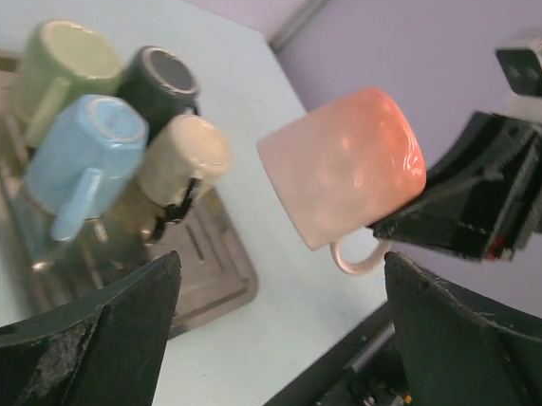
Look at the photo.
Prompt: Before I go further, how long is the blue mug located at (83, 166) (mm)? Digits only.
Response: 127

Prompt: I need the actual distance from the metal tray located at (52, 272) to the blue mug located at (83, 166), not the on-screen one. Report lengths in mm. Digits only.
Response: 101

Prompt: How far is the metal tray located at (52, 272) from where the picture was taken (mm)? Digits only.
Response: 326

